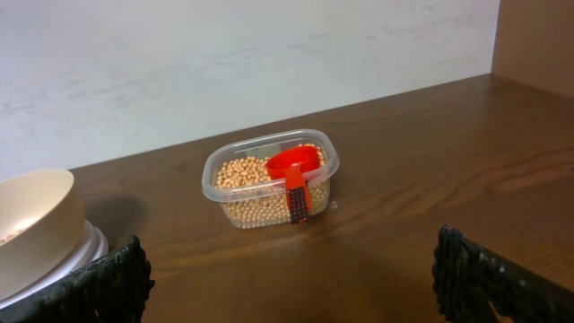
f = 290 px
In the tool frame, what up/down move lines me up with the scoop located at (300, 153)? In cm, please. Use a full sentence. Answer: The up/down move of the end effector in its own frame that lines it up with the scoop located at (300, 153) is 7.3 centimetres down.
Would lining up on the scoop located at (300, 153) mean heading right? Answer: Yes.
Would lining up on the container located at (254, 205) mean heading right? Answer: No.
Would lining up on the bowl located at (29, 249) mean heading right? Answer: No.
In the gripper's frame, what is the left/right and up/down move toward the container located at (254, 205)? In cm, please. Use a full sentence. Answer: To center the container located at (254, 205) on the tool axis, the gripper moves 3.5 centimetres left and 10.9 centimetres down.
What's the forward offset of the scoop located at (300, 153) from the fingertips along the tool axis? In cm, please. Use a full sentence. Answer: Ignoring sideways offset, the scoop located at (300, 153) is ahead of the fingertips along the gripper's axis by 26.3 centimetres.
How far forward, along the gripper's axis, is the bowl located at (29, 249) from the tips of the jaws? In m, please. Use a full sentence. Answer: Projected onto the approach axis, the distance from the fingertips to the bowl located at (29, 249) comes to 0.130 metres.
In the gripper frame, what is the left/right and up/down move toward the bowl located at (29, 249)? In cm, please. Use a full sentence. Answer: The alignment correction needed for the bowl located at (29, 249) in gripper coordinates is 23.2 centimetres left and 11.1 centimetres down.
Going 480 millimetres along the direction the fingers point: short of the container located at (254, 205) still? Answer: No.
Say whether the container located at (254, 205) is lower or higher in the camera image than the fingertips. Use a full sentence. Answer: In the camera image, the container located at (254, 205) appears higher than the fingertips.
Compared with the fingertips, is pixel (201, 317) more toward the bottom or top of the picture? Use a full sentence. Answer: Pixel (201, 317) is closer to the bottom edge than the fingertips.
